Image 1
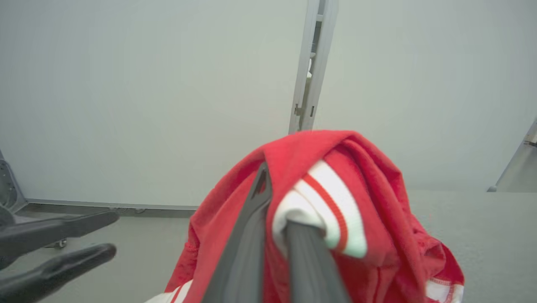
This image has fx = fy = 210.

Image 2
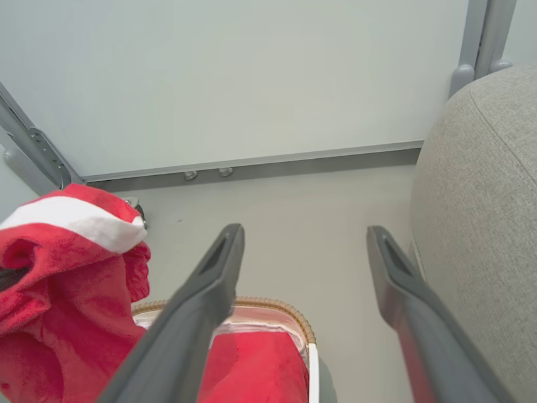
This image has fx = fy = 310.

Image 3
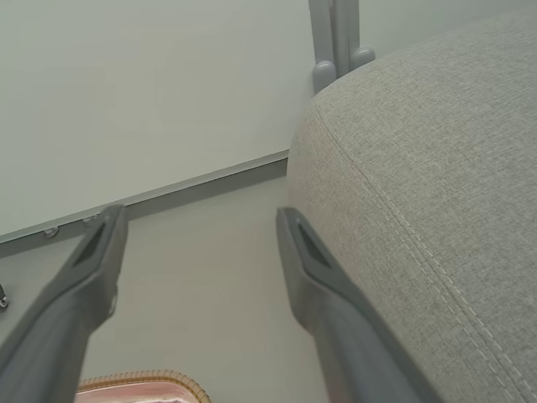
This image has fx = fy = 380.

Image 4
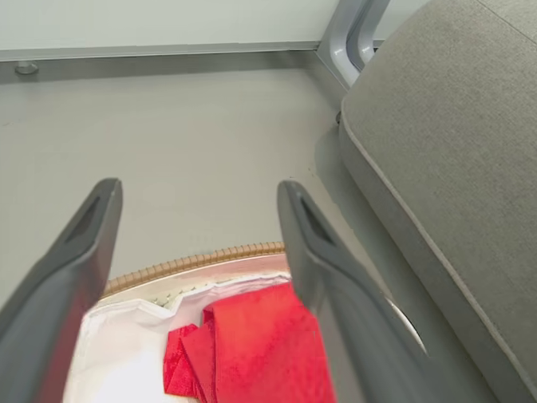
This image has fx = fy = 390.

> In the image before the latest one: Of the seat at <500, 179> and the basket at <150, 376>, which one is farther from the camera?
The basket.
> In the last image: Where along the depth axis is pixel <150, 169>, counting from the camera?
60.4 cm.
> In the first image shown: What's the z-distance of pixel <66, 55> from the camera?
55.8 cm.
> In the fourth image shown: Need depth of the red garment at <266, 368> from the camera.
34.0 cm.
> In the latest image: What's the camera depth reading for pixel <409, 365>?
7.4 cm.
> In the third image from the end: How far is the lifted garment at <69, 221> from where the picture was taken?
20.0 cm.
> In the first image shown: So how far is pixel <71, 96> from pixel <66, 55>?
11.9 cm.
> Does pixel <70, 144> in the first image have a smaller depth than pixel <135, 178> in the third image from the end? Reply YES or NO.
YES.
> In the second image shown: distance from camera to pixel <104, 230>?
21.0 cm.
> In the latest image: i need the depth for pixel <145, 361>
38.4 cm.
